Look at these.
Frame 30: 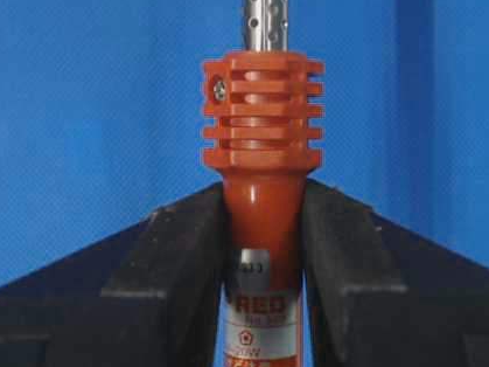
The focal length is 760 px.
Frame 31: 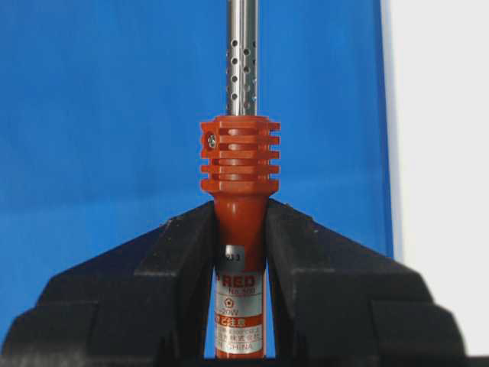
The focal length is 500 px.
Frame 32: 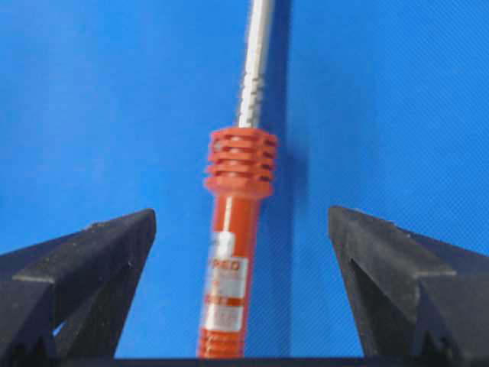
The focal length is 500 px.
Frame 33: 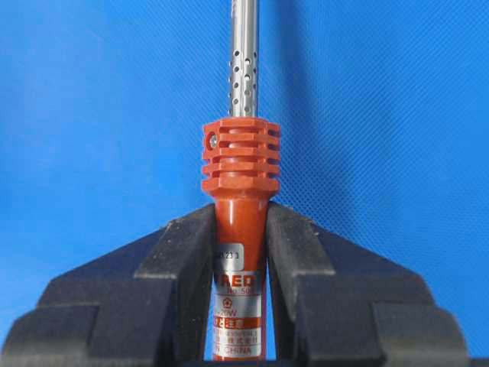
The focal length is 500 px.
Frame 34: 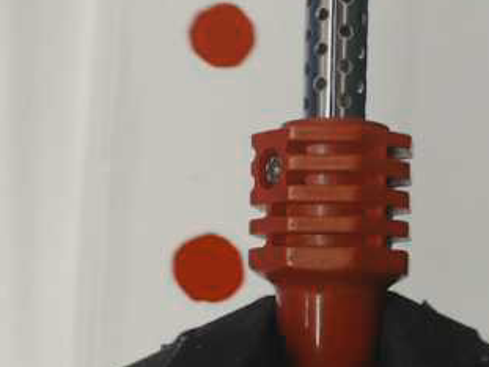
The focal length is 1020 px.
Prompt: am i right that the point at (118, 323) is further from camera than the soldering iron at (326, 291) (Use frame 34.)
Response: Yes.

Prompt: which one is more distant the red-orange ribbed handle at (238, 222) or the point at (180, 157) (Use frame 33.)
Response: The point at (180, 157).

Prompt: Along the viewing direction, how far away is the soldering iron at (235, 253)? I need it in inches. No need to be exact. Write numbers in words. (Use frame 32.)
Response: Six inches.

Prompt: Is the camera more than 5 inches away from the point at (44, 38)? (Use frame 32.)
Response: Yes.

